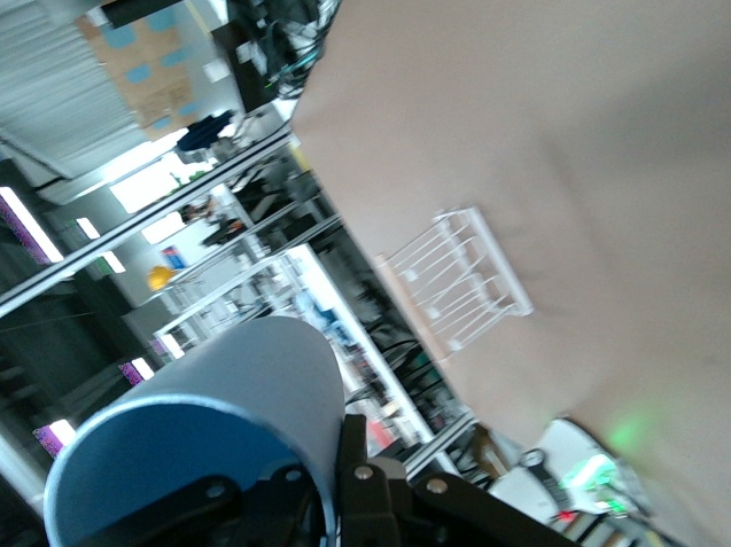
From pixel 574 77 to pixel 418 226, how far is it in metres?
0.586

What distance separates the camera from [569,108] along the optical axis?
0.503 m

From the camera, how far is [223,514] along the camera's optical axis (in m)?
0.105

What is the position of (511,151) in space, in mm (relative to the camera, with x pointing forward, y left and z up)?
(625, -206, 172)

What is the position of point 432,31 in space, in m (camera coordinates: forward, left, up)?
(0.622, -0.094, 0.341)

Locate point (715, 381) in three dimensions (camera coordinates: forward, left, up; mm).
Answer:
(543, -435, -134)

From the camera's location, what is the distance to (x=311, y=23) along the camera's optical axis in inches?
35.05

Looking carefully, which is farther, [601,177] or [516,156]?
[516,156]

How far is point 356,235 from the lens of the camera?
59.05 inches

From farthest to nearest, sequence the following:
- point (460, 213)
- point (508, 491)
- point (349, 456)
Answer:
point (508, 491), point (460, 213), point (349, 456)

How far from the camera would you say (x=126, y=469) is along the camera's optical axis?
5.43 inches

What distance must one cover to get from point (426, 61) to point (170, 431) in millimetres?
656

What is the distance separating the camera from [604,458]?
0.839 metres

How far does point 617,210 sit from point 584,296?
0.602ft

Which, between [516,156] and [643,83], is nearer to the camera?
[643,83]

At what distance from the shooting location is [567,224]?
613 mm

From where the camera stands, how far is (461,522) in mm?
95

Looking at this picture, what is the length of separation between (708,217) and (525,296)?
38.4cm

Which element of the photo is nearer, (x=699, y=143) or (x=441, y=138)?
(x=699, y=143)

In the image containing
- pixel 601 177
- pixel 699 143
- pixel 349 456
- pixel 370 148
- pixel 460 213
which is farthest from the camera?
pixel 370 148

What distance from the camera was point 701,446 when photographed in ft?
2.074

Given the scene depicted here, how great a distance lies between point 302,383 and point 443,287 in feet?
2.699

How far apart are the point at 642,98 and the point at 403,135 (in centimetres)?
48.3
